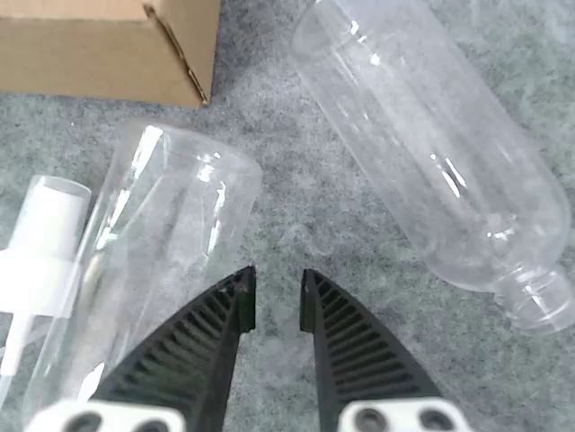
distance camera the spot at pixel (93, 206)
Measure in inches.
The camera is 6.0 inches from the spot at pixel (93, 206).

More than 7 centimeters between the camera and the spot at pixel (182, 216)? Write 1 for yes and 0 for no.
1

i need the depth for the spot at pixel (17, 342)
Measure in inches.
That's 5.2 inches.

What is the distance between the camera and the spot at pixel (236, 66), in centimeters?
Depth: 16.1 centimeters.

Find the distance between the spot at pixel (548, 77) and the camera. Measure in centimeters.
Somewhere near 16.0 centimeters.

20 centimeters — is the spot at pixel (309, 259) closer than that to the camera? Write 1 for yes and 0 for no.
1

